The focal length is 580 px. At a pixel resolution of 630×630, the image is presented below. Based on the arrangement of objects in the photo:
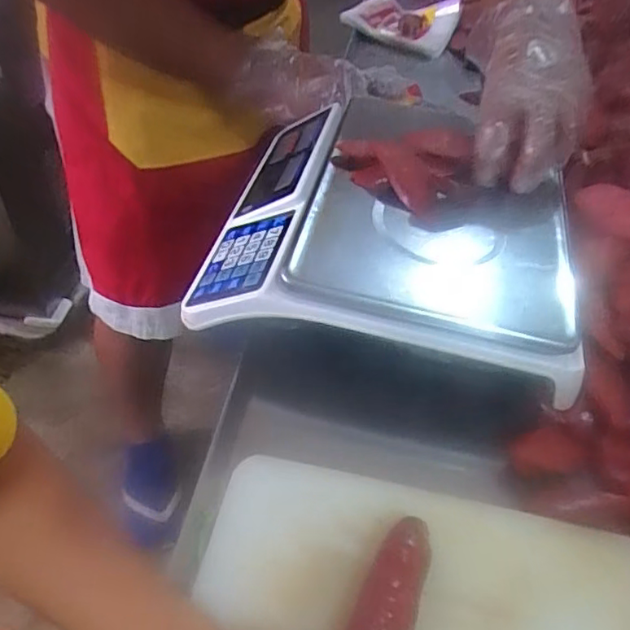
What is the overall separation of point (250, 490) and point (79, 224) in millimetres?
674

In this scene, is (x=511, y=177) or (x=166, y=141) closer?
(x=511, y=177)

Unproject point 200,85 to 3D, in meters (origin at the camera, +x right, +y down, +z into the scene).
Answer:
(-0.152, -0.305, 0.772)

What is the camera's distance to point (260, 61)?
0.73 meters

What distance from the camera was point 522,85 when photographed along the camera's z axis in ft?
1.81

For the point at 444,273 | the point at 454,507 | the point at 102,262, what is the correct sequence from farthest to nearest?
1. the point at 102,262
2. the point at 444,273
3. the point at 454,507

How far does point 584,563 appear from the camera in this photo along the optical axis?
38.5 centimetres

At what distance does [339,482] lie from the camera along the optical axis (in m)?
0.41

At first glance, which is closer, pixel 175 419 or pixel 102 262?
pixel 102 262

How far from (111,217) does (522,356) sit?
0.67 m

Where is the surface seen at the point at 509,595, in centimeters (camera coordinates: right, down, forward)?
(12.4, 17.9, 37.0)

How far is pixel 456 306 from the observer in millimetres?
440

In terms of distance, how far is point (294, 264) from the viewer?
46.6 cm

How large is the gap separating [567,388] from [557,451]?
0.05 meters

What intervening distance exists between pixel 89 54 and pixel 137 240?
296 millimetres

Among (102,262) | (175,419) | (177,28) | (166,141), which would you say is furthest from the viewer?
(175,419)

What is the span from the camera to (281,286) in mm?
459

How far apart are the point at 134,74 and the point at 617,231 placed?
58.2 centimetres

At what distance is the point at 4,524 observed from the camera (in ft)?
0.97

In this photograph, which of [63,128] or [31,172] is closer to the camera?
[63,128]

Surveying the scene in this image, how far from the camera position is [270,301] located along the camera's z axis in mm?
464

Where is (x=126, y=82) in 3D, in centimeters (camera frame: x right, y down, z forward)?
(-23.9, -29.5, 73.8)

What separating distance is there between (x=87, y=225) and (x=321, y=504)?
68.5cm
